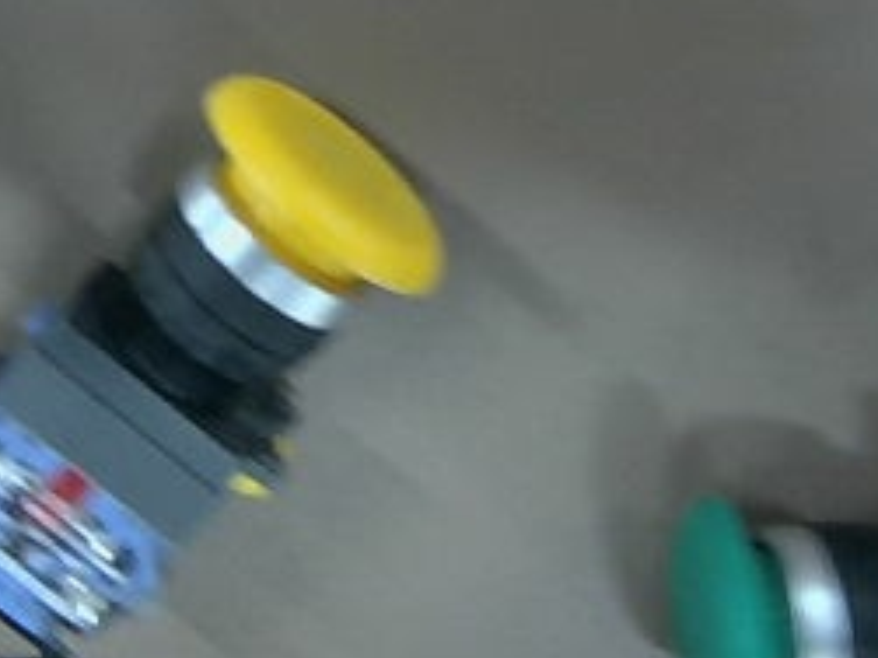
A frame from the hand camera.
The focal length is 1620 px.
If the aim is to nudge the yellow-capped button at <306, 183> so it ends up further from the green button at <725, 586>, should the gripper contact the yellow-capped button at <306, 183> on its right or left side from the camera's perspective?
Right
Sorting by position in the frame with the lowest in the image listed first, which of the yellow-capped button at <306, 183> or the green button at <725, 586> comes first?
The green button
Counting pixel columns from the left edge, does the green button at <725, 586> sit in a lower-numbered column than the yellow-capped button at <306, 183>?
No
